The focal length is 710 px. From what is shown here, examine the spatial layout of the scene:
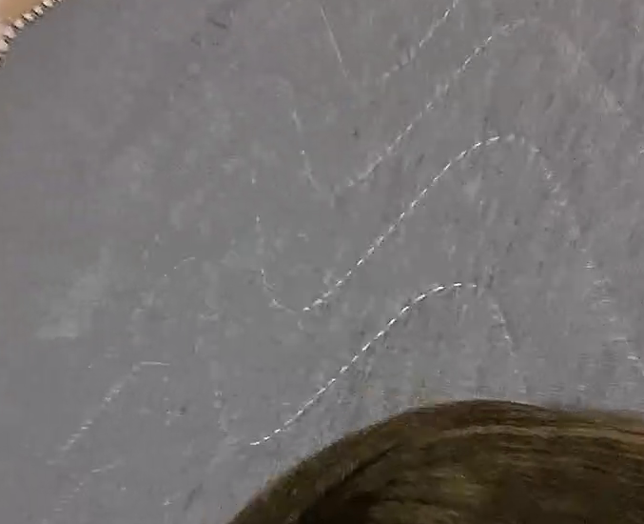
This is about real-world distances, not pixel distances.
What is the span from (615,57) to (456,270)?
9.2cm

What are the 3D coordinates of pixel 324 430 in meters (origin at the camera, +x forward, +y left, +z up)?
(0.235, -0.001, -0.056)

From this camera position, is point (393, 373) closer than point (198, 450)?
Yes

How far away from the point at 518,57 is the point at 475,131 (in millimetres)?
34

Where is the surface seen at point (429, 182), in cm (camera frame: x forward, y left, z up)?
(25.4, -3.9, 2.9)

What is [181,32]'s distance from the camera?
1.601 ft

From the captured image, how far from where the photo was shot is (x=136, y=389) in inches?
12.86

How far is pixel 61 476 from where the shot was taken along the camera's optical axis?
13.44 inches

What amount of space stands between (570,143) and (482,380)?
8.1 centimetres

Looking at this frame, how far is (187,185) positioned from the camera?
37.9 centimetres

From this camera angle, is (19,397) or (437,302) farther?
(19,397)

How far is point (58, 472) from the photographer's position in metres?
0.346

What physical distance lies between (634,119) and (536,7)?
74mm

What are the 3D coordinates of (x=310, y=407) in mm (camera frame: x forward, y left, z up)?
(243, 4, -50)

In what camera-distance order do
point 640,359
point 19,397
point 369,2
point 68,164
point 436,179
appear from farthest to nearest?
point 68,164
point 19,397
point 369,2
point 436,179
point 640,359

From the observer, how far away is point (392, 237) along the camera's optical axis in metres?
0.254

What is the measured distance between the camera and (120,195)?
438mm

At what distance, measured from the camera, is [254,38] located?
0.404m

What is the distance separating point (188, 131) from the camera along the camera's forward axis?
409mm

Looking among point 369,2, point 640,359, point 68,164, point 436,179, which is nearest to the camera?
point 640,359

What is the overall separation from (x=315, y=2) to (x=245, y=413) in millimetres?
228

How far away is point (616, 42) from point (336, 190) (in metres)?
0.126

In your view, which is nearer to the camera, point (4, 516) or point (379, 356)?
point (379, 356)
